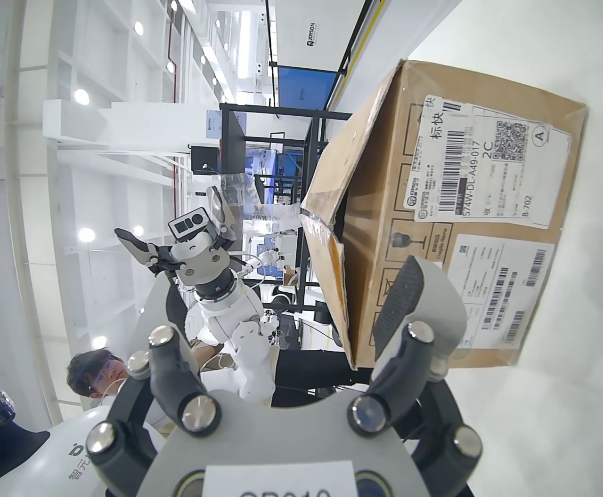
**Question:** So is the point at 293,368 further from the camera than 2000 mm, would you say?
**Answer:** No.

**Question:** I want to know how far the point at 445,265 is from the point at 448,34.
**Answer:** 393 mm.

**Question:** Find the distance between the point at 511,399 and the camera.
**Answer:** 206 mm.

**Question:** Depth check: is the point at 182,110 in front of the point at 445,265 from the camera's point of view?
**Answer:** No.

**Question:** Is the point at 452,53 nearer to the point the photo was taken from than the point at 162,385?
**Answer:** No.

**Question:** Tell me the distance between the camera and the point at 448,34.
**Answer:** 318 mm.

